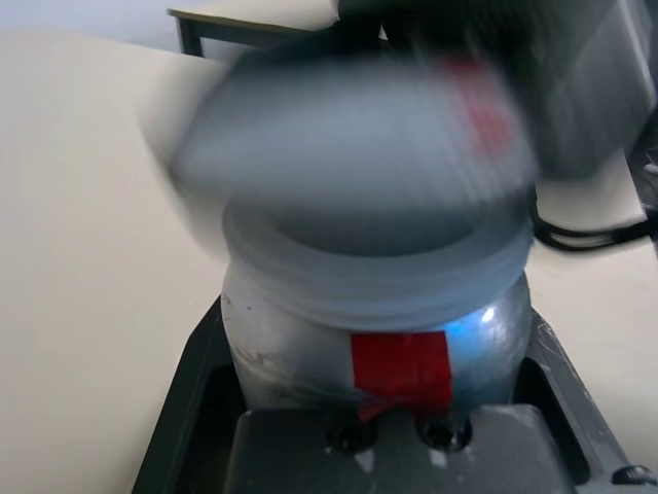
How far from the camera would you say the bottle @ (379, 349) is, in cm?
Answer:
6.4 centimeters
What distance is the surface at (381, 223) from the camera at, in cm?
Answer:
6.9 centimeters
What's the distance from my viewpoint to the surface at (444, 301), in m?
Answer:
0.065 meters
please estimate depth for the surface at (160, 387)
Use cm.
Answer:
20.7 centimeters
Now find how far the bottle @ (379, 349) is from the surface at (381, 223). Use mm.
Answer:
21 millimeters
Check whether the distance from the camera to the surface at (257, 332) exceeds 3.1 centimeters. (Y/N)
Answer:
Y
